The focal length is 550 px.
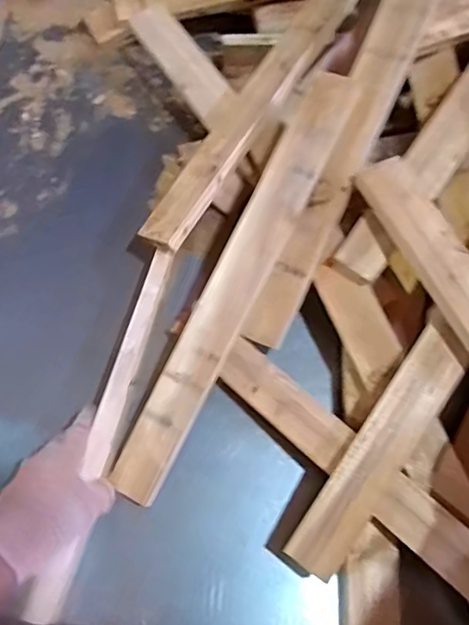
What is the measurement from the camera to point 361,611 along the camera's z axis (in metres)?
0.53

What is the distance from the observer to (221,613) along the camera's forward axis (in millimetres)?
536

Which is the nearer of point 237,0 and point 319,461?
point 319,461

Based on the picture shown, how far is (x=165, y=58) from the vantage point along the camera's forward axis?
749 millimetres

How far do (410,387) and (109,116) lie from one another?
0.54 meters

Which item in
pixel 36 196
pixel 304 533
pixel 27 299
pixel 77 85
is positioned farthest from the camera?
pixel 77 85

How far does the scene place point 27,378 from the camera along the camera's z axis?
0.62 m

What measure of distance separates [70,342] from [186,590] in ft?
0.99

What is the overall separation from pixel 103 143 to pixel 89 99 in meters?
0.08

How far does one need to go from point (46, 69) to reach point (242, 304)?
50.0 cm

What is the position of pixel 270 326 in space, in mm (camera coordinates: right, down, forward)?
(40, 16, 617)

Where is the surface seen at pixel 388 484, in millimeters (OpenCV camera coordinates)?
(147, 165, 528)

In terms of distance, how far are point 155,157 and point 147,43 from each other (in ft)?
0.52

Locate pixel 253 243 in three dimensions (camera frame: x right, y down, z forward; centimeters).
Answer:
(1.9, -7.2, 58.4)

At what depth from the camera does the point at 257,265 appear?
0.58 meters

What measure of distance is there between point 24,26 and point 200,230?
0.45 m

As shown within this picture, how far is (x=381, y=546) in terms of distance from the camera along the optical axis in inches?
21.53

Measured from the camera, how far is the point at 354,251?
60.0cm

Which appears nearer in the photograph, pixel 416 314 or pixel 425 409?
pixel 425 409

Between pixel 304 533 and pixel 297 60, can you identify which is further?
pixel 297 60

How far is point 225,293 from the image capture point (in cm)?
57.9

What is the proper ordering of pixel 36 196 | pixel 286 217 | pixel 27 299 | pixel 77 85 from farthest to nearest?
1. pixel 77 85
2. pixel 36 196
3. pixel 27 299
4. pixel 286 217

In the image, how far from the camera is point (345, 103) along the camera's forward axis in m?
0.60
